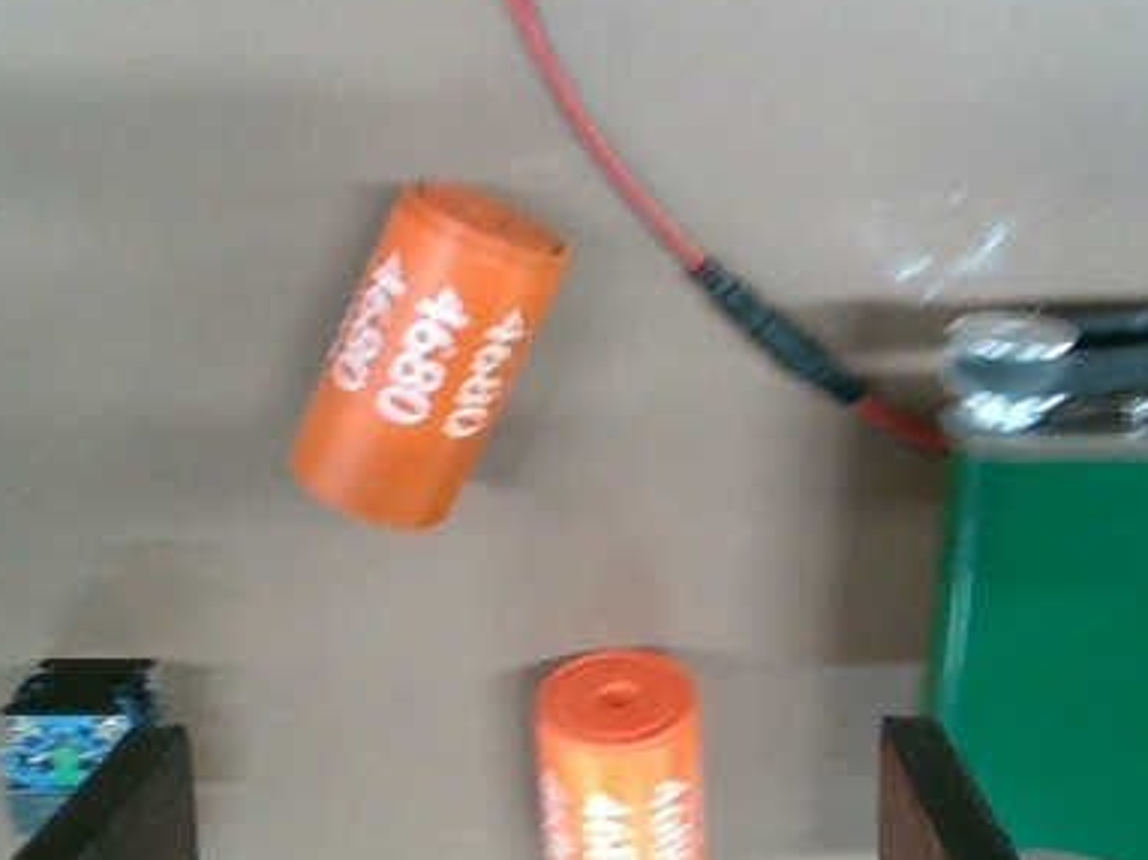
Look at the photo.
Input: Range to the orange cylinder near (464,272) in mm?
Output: 274 millimeters
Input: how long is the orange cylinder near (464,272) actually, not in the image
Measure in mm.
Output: 87 millimeters
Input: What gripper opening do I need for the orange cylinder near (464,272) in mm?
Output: 44 millimeters
